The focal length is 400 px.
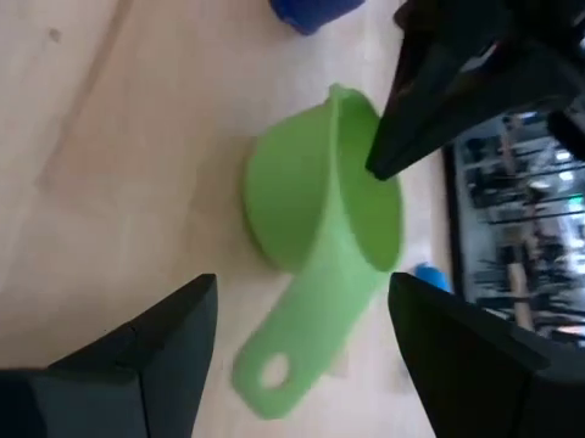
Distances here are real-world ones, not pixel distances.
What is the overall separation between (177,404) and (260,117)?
0.413ft

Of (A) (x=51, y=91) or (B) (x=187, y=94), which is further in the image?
(B) (x=187, y=94)

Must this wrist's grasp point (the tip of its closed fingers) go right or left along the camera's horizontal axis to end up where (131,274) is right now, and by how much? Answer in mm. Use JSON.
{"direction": "left", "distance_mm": 46}

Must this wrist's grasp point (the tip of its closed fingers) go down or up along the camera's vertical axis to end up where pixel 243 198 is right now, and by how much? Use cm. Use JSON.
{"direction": "up", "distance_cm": 2.7}

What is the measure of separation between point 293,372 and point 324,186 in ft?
0.184

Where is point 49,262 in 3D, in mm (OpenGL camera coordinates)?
(-55, -10, -85)

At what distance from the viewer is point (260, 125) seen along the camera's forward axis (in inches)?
6.67

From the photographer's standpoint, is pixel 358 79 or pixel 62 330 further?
pixel 358 79

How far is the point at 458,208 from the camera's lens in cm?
55.6

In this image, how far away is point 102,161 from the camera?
0.329 feet

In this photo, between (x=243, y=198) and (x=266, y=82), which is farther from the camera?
(x=266, y=82)

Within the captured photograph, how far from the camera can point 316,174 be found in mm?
130

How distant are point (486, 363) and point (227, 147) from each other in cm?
11.0

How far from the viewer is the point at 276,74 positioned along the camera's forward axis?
0.613 ft

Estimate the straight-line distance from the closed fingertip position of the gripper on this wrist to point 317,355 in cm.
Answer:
2.2

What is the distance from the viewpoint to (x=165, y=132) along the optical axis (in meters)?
0.121

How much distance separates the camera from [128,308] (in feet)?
0.335

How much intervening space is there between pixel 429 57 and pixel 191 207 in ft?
0.364

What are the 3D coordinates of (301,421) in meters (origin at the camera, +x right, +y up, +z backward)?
(0.004, -0.089, -0.173)

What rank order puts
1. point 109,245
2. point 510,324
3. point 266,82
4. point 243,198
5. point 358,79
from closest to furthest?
point 510,324 → point 109,245 → point 243,198 → point 266,82 → point 358,79

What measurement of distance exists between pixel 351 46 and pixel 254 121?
16.1 cm

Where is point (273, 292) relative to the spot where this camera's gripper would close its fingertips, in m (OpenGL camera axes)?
(-0.011, -0.011, -0.055)

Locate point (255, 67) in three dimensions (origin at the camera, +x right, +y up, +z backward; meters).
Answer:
(-0.017, 0.066, -0.172)

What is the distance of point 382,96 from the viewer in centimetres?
34.7

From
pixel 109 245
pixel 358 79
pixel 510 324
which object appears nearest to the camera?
pixel 510 324

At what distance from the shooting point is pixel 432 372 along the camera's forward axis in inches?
3.38

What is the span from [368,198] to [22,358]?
0.474 ft
